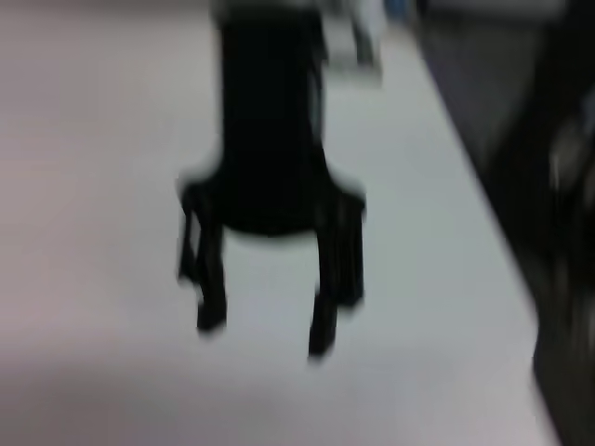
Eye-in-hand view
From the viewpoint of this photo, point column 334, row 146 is nineteen inches away.
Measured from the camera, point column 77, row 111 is eighteen inches away.
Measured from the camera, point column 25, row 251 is fifteen inches away.
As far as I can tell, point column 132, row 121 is nineteen inches from the camera.
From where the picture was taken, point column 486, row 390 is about fourteen inches away.
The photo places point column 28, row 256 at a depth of fifteen inches.
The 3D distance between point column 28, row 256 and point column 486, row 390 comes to twelve inches.
